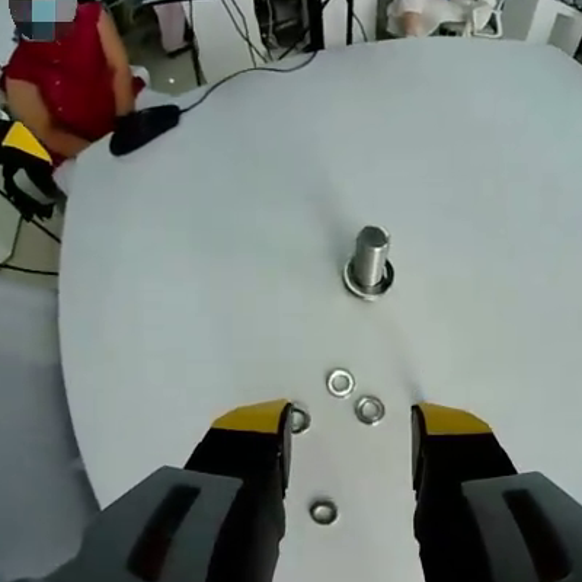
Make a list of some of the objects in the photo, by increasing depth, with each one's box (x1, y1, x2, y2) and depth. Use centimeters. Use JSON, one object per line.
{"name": "silver metal bolt", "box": [343, 226, 393, 301], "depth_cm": 20.1}
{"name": "silver metal nut", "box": [326, 368, 355, 399], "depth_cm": 20.3}
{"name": "black computer mouse", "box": [109, 105, 182, 157], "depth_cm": 31.2}

